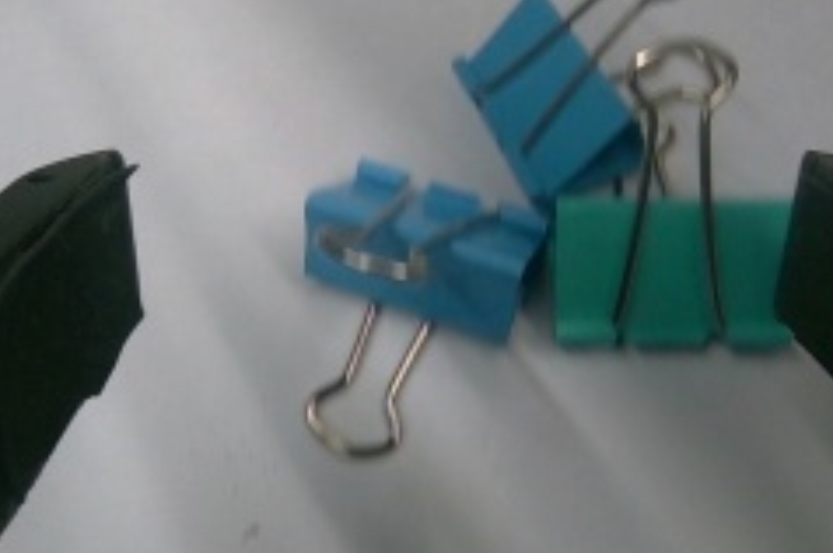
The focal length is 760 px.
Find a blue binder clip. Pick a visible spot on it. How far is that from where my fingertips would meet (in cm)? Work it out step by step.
Where the fingertips would meet: at (454, 212), depth ≈ 11.2 cm
Blue binder clip: at (414, 246), depth ≈ 13.9 cm
Forward = object depth − fingertip depth = 13.9 − 11.2 = 2.7 cm
Right of the fingertips ≈ -0.5 cm
Down from the fingertips ≈ 0.8 cm
Distance = √(forward² + right² + down²) = √(2.7² + (-0.5)² + 0.8²) = 2.9 cm
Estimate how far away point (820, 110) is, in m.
0.169
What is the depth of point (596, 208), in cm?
13.5
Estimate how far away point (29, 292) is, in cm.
7.0
